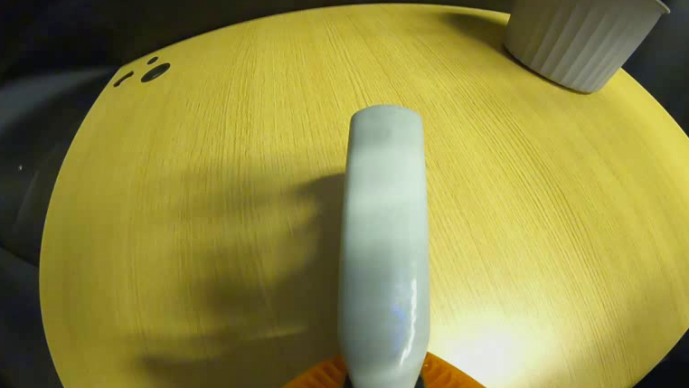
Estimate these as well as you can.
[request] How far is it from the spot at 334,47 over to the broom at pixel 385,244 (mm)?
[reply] 304 millimeters
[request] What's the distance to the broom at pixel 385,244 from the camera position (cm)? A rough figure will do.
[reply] 11 centimeters
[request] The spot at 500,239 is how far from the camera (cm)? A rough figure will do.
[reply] 18 centimeters
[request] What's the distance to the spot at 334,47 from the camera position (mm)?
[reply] 311 millimeters
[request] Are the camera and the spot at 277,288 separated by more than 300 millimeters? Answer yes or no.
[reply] no
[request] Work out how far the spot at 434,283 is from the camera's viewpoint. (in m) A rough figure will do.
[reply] 0.17 meters
